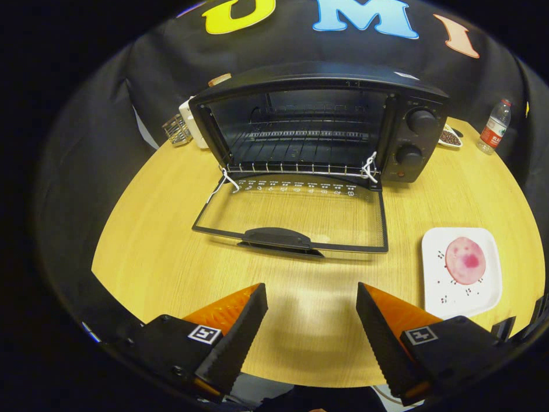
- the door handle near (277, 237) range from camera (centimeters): 22.0
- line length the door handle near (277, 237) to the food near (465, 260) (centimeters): 26.9
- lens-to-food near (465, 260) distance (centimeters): 14.4
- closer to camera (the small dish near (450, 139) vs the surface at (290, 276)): surface at (290, 276)
